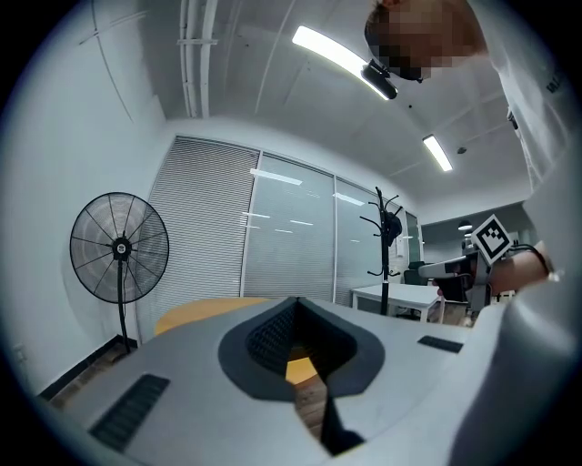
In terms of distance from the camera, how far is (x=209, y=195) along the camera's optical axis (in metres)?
1.221

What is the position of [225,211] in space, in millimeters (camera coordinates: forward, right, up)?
(1263, -679, 200)

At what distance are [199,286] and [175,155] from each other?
1.407m

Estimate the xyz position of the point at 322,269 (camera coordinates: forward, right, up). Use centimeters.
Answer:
(158.8, 34.1, -45.6)

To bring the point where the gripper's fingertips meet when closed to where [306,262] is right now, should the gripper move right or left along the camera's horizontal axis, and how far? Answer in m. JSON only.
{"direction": "right", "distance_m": 0.129}

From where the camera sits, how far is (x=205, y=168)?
1232 millimetres

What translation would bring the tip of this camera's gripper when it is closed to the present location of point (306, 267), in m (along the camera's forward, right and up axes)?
(1.400, 0.129, -0.345)

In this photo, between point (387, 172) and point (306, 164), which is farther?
point (387, 172)

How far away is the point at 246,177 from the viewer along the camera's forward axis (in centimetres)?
140.1

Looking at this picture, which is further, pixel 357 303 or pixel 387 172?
pixel 387 172

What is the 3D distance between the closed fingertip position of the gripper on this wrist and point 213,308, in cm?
97.7

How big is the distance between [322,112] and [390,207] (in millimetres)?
2202

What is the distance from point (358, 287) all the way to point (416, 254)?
232.9 cm

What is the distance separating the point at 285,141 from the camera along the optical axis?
1.666 m

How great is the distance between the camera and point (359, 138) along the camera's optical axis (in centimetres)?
222.1

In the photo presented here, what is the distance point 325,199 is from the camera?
176.7cm

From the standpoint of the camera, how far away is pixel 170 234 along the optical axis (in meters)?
1.022

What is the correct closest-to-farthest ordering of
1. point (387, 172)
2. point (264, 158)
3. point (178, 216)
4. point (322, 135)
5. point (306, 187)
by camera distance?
point (178, 216) → point (264, 158) → point (306, 187) → point (322, 135) → point (387, 172)

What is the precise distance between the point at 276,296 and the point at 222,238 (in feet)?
2.599

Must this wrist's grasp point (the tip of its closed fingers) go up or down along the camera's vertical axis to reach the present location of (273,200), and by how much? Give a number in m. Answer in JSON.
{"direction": "up", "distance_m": 0.396}

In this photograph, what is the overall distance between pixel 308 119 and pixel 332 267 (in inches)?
92.66

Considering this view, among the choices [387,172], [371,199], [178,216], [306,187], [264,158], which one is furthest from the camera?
[387,172]

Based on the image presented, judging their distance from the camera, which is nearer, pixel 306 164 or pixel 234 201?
pixel 234 201

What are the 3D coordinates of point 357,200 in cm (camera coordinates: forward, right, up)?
(203.3, 101.5, 49.5)

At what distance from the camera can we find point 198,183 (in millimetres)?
1186

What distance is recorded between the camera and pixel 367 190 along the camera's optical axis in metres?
2.166

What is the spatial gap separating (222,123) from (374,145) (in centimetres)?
280.1
